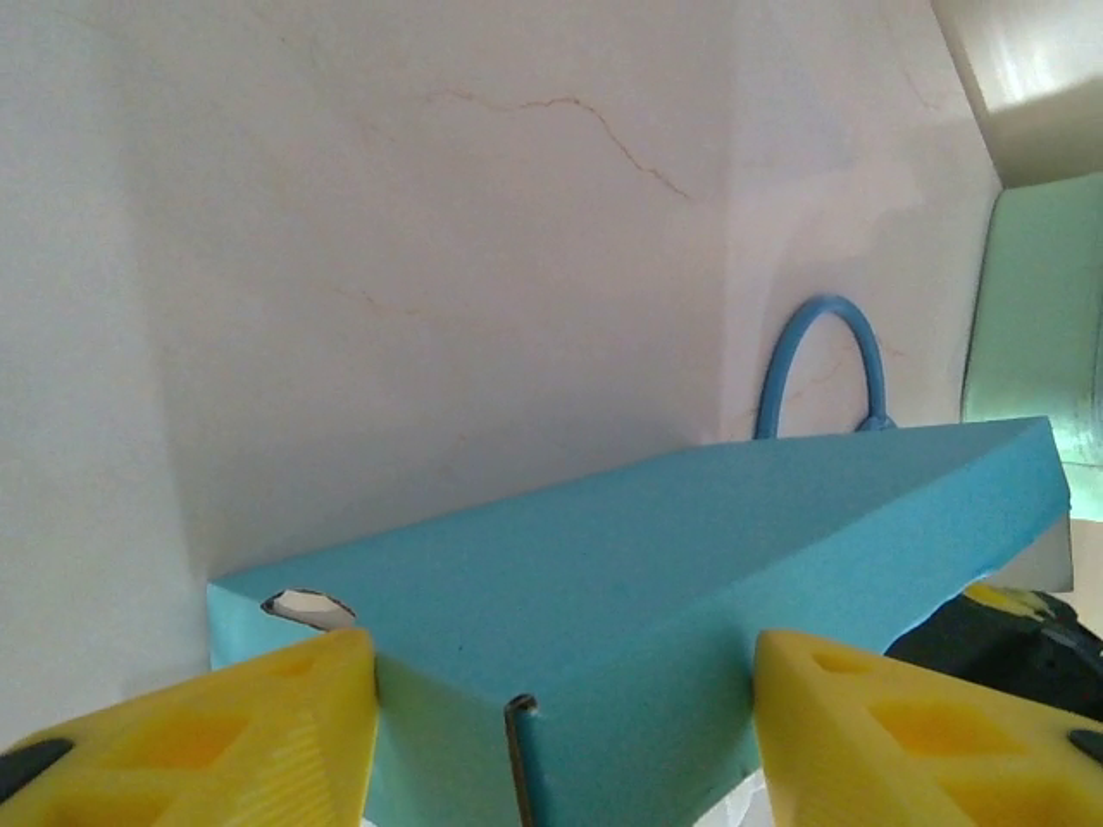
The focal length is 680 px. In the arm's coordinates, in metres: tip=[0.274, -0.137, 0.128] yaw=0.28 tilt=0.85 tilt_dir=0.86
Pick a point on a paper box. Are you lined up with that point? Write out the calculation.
Paper box: at (564, 629)
Going straight down, the gripper lands at: (563, 664)
Error right in the picture ≈ 0.000 m
Error up in the picture ≈ 0.005 m
Picture right, in the arm's axes = (cos(yaw), sin(yaw)) = (cos(0.28), sin(0.28)) = (0.961, 0.276)
Picture up, in the arm's axes = (-sin(yaw), cos(yaw)) = (-0.276, 0.961)
Move = error right × picture right + error up × picture up = 0.000 × (0.961, 0.276) + 0.005 × (-0.276, 0.961) = (-0.001, 0.005) m
Target = tip + move = (0.274, -0.137) + (-0.001, 0.005) = (0.273, -0.132) m
Length of the move = √((-0.001)² + 0.005²) = 0.005 m
Lined up (within 0.02 m)? 0.005 < 0.02, so yes
